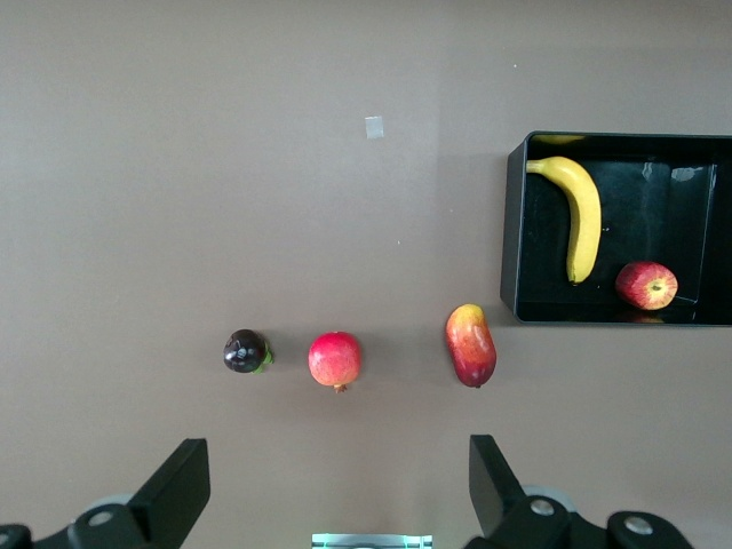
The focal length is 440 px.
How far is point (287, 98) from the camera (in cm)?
62.8
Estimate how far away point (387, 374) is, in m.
0.68
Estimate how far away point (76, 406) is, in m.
0.69
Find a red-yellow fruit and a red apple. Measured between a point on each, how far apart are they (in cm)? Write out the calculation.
Red-yellow fruit: pixel (471, 345), depth: about 61.9 cm
Red apple: pixel (646, 285), depth: about 59.7 cm
Difference in the image plane: about 24.9 cm
Depth difference = 61.9 - 59.7 = 2.2 cm
Distance = sqrt(difference in the image plane^2 + depth difference^2) = sqrt(24.9^2 + 2.2^2) = 25.0 cm
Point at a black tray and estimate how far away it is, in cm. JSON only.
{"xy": [665, 185], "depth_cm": 64.3}
